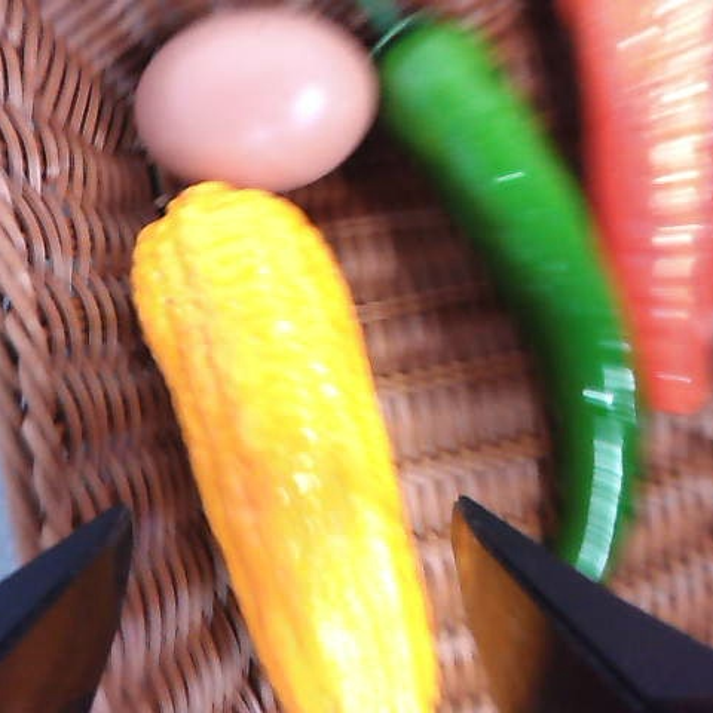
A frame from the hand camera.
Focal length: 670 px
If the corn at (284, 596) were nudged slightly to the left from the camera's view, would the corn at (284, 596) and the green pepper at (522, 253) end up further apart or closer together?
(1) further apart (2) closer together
1

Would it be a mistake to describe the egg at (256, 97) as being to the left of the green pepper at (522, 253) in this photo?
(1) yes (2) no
2

